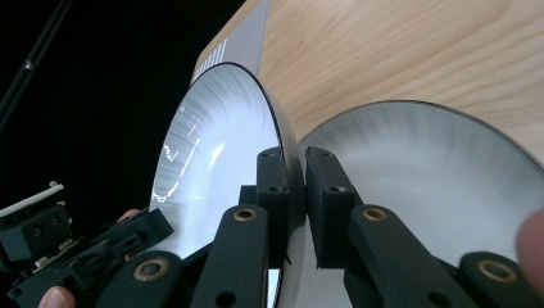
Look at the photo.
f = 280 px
1. how far away is the spot at pixel (275, 54) from the camera in this shot
Measure in centimeters. Use a full sentence.
Seen from the camera, the spot at pixel (275, 54) lies at a depth of 38 centimeters.
2. how far away is the spot at pixel (226, 103) from the camera in this shot
Measure in centimeters. Use a full sentence.
Seen from the camera, the spot at pixel (226, 103) lies at a depth of 18 centimeters.
3. how far away is the spot at pixel (152, 73) from the camera in this shot
Measure in centimeters. Use a full sentence.
Seen from the camera, the spot at pixel (152, 73) lies at a depth of 121 centimeters.
4. how far away is the spot at pixel (186, 179) from the camera in this shot
Measure in centimeters. Use a full sentence.
Seen from the camera, the spot at pixel (186, 179) lies at a depth of 22 centimeters.
5. how far away is the spot at pixel (22, 86) from the camera in this shot
Measure in centimeters. Use a full sentence.
Seen from the camera, the spot at pixel (22, 86) lies at a depth of 96 centimeters.
6. how far away is the spot at pixel (184, 53) from the camera in this shot
Measure in centimeters. Use a full sentence.
Seen from the camera, the spot at pixel (184, 53) lies at a depth of 129 centimeters.
7. Give the depth of the spot at pixel (313, 208) relative to the camera. Measure in centimeters. Use a full sentence.
The camera is separated from the spot at pixel (313, 208) by 8 centimeters.
